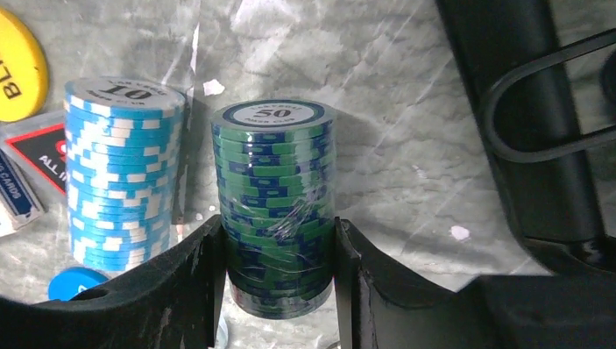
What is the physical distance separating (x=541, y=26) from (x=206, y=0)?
0.107 m

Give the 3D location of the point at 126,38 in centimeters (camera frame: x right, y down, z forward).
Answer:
(-7.2, -5.4, 14.8)

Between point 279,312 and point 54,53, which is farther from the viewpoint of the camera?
point 54,53

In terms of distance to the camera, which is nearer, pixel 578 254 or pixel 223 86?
pixel 578 254

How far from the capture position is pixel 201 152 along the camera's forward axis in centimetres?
16.1

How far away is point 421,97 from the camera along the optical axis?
0.441ft

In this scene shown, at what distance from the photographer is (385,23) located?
128 millimetres

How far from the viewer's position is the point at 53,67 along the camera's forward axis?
0.160 meters

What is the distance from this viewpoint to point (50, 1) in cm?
14.9

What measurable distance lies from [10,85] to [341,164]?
148mm

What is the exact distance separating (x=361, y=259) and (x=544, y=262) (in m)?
0.073

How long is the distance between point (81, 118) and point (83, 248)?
0.172 feet

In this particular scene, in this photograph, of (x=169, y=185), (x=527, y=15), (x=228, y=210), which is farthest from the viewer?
(x=169, y=185)

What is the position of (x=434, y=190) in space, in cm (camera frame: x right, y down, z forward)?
(4.8, 0.6, 14.6)

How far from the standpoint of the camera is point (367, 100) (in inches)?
5.46

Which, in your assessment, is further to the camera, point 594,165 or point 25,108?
point 25,108

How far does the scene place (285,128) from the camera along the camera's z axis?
113 mm

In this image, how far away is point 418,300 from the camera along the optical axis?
0.228 ft

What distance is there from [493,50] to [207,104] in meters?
0.103

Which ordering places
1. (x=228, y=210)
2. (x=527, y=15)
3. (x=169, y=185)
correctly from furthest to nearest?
(x=169, y=185) > (x=228, y=210) > (x=527, y=15)

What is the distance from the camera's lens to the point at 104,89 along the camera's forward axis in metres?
0.131

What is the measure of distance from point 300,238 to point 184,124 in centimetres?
7.2

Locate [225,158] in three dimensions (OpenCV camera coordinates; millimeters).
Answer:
(-26, -5, 117)
